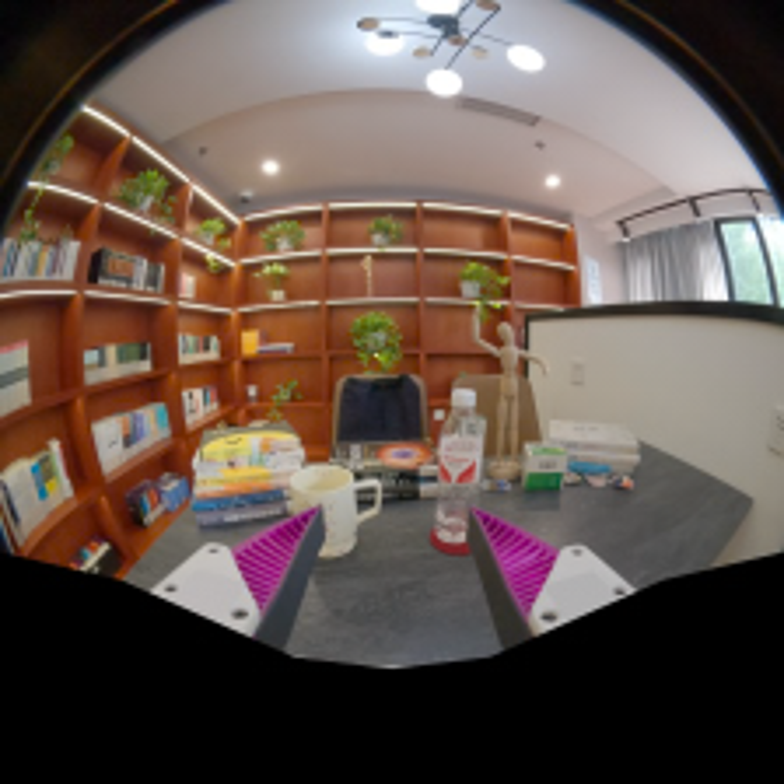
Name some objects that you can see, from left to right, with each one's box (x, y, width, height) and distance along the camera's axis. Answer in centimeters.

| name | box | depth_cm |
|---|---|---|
| wooden bookshelf | [0, 105, 581, 473] | 235.7 |
| book | [178, 273, 18, 25] | 177.1 |
| green potted plant | [200, 217, 31, 31] | 179.1 |
| book | [242, 329, 17, 25] | 247.5 |
| green potted plant | [256, 262, 34, 39] | 232.8 |
| green potted plant | [259, 220, 45, 32] | 221.5 |
| green potted plant | [266, 378, 38, 42] | 259.0 |
| white mug | [290, 466, 92, 90] | 42.5 |
| green potted plant | [350, 312, 52, 59] | 232.8 |
| green potted plant | [368, 217, 34, 31] | 227.6 |
| clear plastic bottle | [430, 388, 56, 165] | 37.0 |
| green potted plant | [458, 259, 53, 63] | 233.8 |
| wooden mannequin figure | [472, 308, 78, 172] | 61.8 |
| green white box | [522, 441, 45, 49] | 52.8 |

